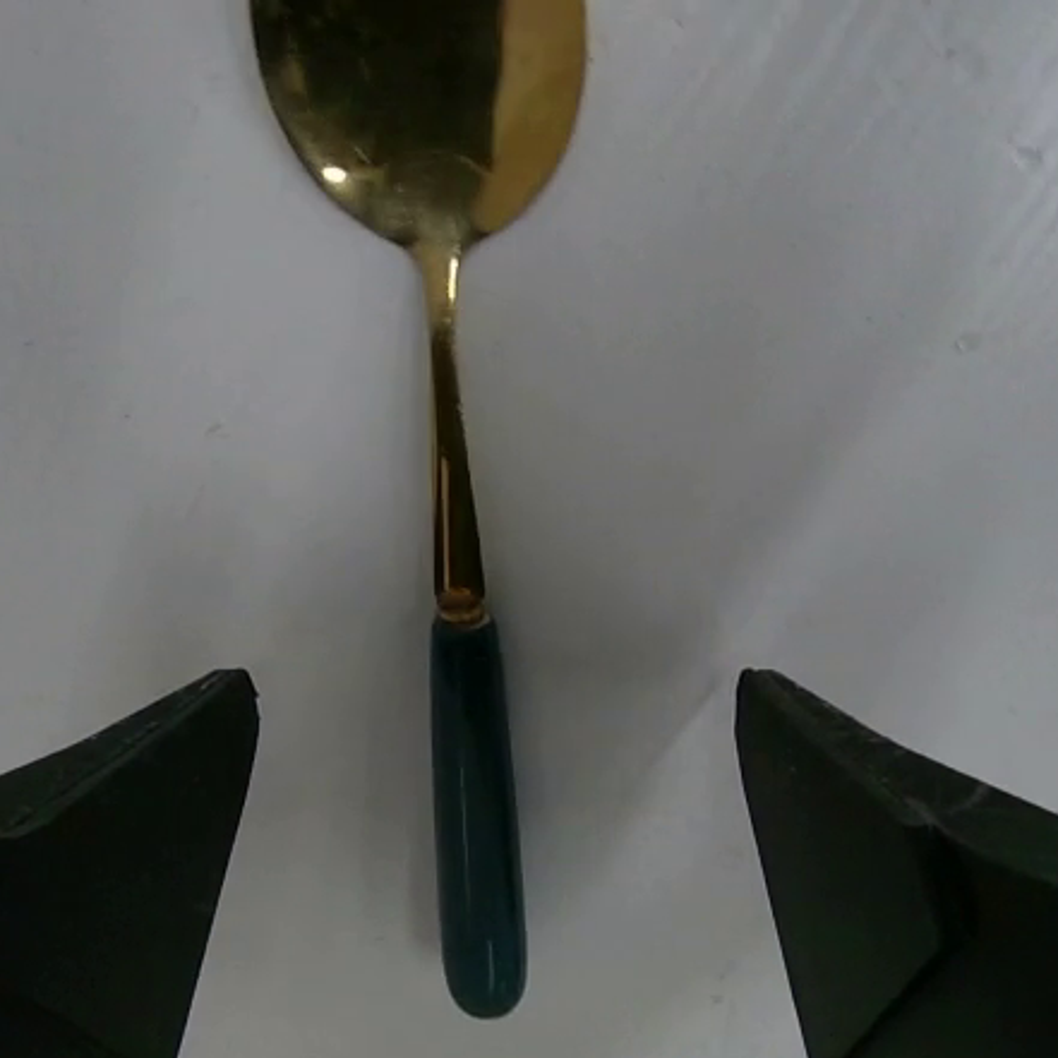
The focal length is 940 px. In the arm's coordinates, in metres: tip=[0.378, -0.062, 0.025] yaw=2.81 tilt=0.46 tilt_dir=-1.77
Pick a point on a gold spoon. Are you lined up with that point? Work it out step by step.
Gold spoon: pixel (425, 109)
Going straight down, the gripper lands at: (488, 690)
Gap right in the image ~ -0.007 m
Gap up in the image ~ 0.083 m
Image right, in the arm's axes = (cos(yaw), sin(yaw)) = (cos(2.81), sin(2.81)) = (-0.946, 0.326)
Image up, in the arm's axes = (-sin(yaw), cos(yaw)) = (-0.326, -0.946)
Move = gap right * image right + gap up * image up = -0.007 * (-0.946, 0.326) + 0.083 * (-0.326, -0.946) = (-0.020, -0.081) m
Goal = tip + move = (0.378, -0.062) + (-0.020, -0.081) = (0.358, -0.143) m
Distance to move = sqrt((-0.020)**2 + (-0.081)**2) = 0.083 m
Lined up (within 0.02 m)? 0.083 >= 0.02, so no
